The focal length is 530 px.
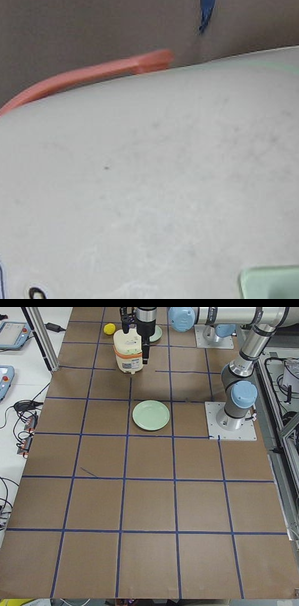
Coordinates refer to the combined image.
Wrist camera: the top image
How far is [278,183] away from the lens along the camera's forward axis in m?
0.145

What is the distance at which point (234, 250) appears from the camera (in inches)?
6.11

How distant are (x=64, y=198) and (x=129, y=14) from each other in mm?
213

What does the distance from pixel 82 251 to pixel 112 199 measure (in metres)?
0.024

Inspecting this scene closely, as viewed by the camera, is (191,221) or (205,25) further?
(205,25)

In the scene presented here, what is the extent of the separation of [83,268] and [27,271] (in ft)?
0.084

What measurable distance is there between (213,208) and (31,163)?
6.8 centimetres

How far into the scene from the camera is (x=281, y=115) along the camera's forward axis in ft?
0.476

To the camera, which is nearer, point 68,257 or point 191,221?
point 191,221

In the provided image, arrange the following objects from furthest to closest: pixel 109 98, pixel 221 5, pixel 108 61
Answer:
pixel 108 61
pixel 221 5
pixel 109 98

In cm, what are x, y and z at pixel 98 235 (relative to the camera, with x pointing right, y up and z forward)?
(-1.6, -2.8, 17.8)

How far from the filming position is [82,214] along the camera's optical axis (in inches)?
7.07

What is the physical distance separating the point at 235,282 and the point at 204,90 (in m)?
0.059

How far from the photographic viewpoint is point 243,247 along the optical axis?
15.4 cm

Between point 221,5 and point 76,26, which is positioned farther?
point 76,26

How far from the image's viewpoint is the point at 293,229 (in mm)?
146

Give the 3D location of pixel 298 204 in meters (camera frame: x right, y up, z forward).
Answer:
(0.042, -0.015, 0.144)

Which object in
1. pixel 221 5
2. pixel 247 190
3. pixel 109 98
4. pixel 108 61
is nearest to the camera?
pixel 247 190

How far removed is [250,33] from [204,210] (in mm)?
198

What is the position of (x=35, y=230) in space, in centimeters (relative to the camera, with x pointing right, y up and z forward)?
(-3.9, -2.8, 19.2)

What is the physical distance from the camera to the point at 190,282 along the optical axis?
165 millimetres

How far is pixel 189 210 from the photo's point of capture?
159mm

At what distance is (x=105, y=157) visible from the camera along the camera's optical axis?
17.1 cm
